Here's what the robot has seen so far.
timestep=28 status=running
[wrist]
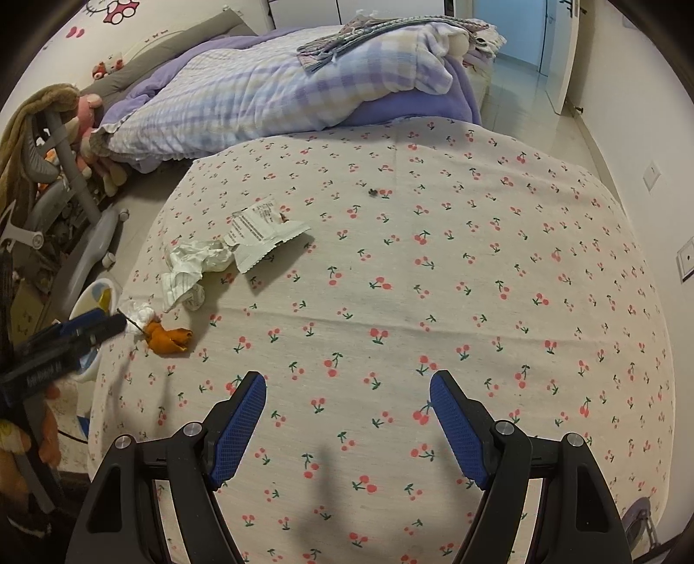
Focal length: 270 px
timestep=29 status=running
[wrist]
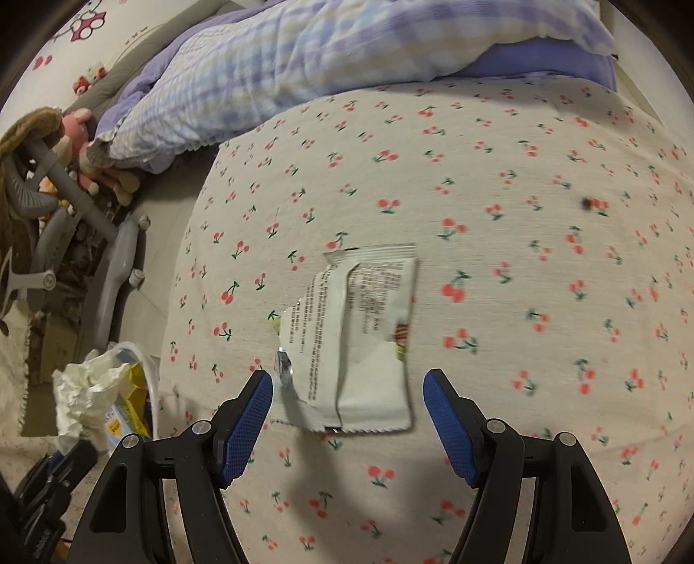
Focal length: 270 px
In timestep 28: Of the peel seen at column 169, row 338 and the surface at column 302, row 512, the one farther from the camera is the peel seen at column 169, row 338.
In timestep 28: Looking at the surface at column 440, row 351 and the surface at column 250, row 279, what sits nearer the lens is the surface at column 440, row 351.
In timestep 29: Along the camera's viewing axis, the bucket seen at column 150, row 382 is 0.216 m out.
